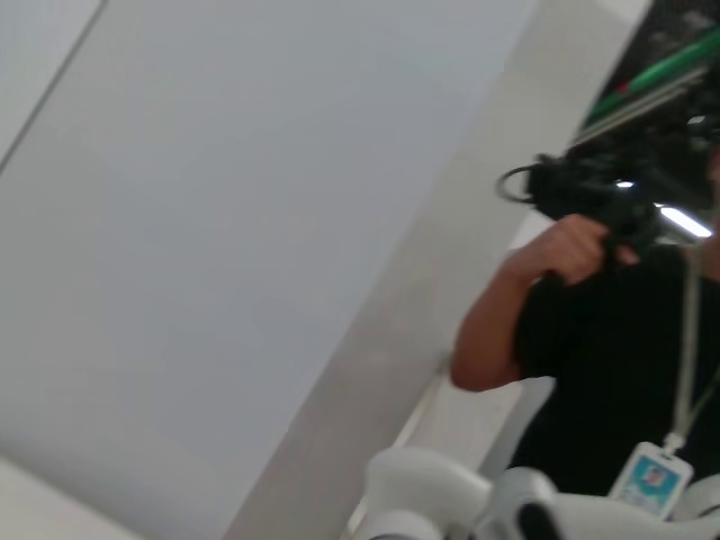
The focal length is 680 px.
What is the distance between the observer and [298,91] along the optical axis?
68.3 centimetres

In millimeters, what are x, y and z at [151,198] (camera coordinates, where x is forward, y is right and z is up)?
(670, -196, 73)

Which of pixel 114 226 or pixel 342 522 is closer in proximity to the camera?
pixel 114 226

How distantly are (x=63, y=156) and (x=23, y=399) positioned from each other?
23.8 centimetres

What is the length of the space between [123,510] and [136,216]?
0.979 feet

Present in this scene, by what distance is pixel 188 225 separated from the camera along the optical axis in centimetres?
67.9

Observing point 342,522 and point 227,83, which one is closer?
point 227,83

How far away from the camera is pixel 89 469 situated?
0.691 meters

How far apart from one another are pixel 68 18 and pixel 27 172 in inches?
5.76

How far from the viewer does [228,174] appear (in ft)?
2.232

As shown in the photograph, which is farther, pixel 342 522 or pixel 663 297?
pixel 342 522

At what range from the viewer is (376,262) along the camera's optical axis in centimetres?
72.0

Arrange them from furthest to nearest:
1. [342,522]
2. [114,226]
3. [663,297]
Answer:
[342,522]
[663,297]
[114,226]

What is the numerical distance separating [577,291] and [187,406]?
58.8 cm

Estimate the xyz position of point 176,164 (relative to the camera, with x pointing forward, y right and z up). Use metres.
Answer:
(0.670, -0.172, 0.106)

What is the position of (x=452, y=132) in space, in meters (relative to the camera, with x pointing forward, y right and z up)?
(0.720, 0.105, 0.148)

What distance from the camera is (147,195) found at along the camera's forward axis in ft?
2.196

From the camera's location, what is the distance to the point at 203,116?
2.197 feet

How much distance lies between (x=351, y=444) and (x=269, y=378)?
76.0 cm

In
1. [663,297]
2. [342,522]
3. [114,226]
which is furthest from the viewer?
[342,522]

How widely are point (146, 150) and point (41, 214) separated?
0.379 feet

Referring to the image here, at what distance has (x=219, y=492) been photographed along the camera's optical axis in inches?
28.24

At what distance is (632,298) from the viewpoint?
3.213 ft
